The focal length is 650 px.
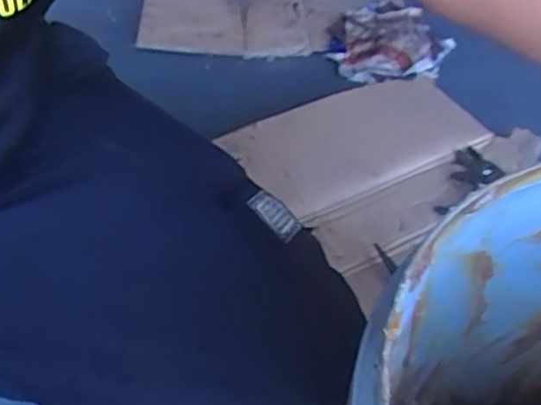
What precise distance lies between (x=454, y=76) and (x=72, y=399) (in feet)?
2.706

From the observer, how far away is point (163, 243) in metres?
0.433

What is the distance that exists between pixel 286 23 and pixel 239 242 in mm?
759

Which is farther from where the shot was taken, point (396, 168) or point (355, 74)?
point (355, 74)

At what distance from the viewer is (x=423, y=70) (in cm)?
101.2

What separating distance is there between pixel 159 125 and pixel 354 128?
0.517 metres

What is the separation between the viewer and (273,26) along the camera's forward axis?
1.117 meters

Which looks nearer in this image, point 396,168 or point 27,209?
point 27,209

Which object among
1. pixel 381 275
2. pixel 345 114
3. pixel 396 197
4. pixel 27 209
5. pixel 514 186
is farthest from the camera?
pixel 345 114

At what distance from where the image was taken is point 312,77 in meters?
1.031

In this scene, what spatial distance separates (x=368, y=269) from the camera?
30.18 inches

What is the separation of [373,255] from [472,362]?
0.277 meters

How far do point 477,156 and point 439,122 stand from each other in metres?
0.088

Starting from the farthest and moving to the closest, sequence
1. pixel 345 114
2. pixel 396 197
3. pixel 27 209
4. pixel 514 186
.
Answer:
pixel 345 114, pixel 396 197, pixel 27 209, pixel 514 186

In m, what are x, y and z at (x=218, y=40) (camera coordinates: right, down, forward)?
(-0.085, -0.267, 1.079)

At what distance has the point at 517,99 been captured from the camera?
92.6 centimetres

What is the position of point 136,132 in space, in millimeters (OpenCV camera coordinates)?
(-91, -48, 445)

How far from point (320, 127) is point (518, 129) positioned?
0.275 metres

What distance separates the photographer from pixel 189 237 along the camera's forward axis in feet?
1.424

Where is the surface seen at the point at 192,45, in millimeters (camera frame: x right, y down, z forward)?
(-126, -254, 1059)

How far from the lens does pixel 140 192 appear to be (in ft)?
1.433

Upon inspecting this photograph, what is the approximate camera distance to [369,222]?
2.582ft

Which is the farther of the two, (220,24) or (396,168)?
(220,24)
